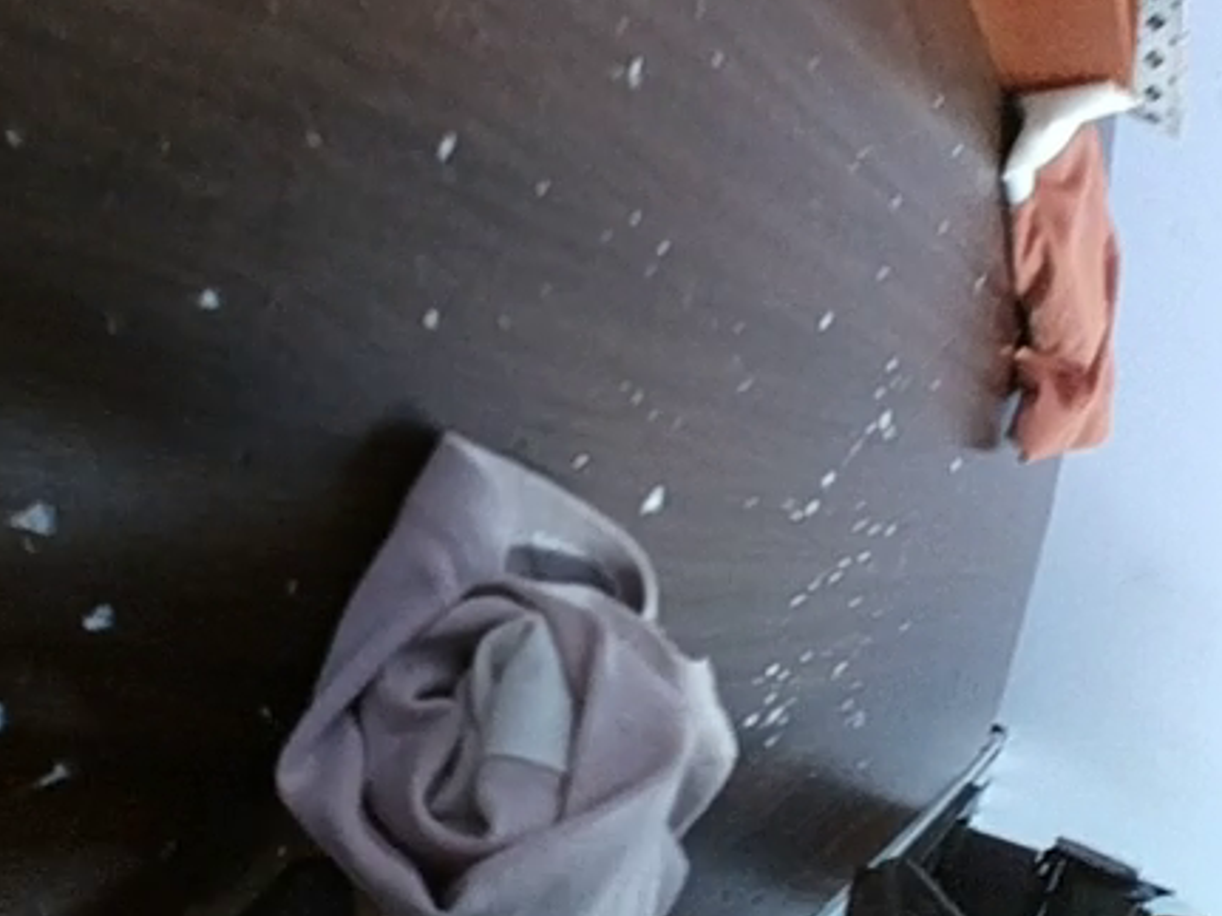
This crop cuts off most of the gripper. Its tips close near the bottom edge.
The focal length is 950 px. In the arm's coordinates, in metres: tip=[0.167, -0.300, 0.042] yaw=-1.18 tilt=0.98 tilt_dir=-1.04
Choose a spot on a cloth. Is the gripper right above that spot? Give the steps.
Cloth: pixel (503, 758)
Spot straight below the gripper: (365, 779)
Error right in the picture ≈ 0.000 m
Error up in the picture ≈ 0.015 m
Picture right, in the arm's axes = (cos(yaw), sin(yaw)) = (cos(-1.18), sin(-1.18)) = (0.381, -0.925)
Picture up, in the arm's axes = (-sin(yaw), cos(yaw)) = (0.925, 0.381)
Move = error right × picture right + error up × picture up = 0.000 × (0.381, -0.925) + 0.015 × (0.925, 0.381) = (0.014, 0.006) m
Target = tip + move = (0.167, -0.300) + (0.014, 0.006) = (0.181, -0.294) m
Length of the move = √(0.014² + 0.006²) = 0.015 m
Lined up (within 0.02 m)? 0.015 < 0.02, so yes
